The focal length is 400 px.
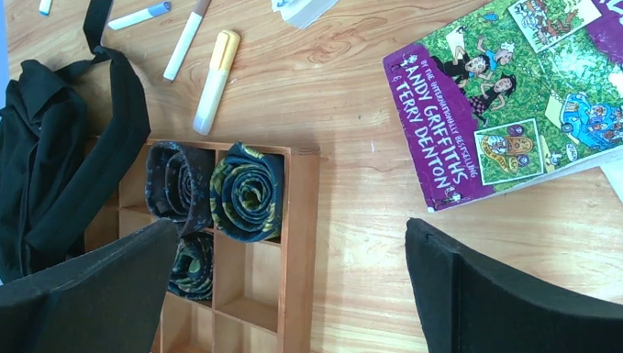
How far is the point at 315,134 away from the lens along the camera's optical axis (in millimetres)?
381

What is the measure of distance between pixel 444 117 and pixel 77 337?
263 mm

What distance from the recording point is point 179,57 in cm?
46.8

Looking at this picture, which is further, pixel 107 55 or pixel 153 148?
pixel 107 55

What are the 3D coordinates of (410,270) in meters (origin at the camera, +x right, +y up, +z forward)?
(0.036, -0.034, 0.144)

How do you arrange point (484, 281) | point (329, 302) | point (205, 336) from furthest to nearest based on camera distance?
point (205, 336), point (329, 302), point (484, 281)

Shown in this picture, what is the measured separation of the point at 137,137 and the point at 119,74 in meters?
0.09

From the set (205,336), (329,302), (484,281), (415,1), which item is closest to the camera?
(484,281)

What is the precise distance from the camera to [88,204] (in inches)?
16.91

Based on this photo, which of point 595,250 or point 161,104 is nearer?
point 595,250

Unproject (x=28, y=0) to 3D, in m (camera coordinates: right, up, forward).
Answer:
(-0.497, 0.310, 0.677)

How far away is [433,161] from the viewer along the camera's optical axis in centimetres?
29.0

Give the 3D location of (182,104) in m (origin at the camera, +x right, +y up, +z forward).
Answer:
(-0.159, 0.089, 0.481)

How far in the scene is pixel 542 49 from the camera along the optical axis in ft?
0.83

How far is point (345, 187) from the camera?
367 millimetres

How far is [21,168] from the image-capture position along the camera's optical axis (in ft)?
1.86

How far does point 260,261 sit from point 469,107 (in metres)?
0.26

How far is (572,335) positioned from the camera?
5.7 cm

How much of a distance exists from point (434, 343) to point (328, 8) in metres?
0.32

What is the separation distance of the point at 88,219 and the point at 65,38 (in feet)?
1.17

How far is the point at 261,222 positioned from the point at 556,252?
0.781ft

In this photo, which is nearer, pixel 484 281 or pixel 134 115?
pixel 484 281

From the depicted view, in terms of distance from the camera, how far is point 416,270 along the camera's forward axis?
135 mm
